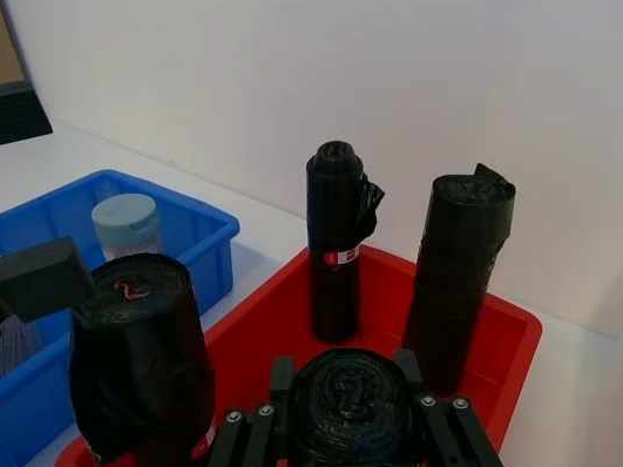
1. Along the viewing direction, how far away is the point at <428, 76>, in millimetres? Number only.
364
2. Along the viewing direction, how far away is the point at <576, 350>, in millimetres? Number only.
373
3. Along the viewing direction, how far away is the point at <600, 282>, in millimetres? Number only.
365
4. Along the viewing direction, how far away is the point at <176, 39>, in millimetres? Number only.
505
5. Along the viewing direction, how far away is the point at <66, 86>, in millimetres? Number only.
679
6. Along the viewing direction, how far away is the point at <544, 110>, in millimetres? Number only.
326
